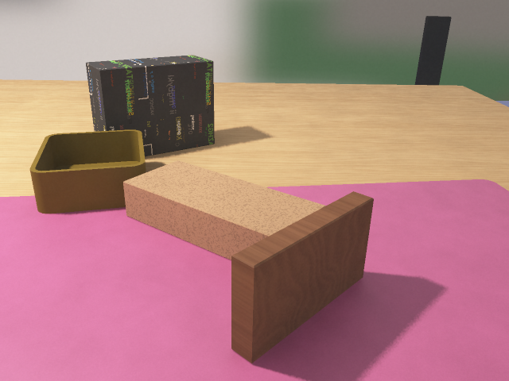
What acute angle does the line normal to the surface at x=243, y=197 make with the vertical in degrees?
0°
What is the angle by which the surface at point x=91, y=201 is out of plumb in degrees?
0°
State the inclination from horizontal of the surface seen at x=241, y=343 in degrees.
90°
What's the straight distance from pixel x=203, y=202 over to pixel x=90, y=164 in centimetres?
19.2 centimeters
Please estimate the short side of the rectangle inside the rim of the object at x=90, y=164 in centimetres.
8.2 centimeters
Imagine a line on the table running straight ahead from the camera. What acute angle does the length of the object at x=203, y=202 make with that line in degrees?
55°
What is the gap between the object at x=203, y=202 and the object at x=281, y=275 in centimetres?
2.2 centimeters
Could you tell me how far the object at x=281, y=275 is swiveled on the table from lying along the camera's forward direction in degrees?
43°
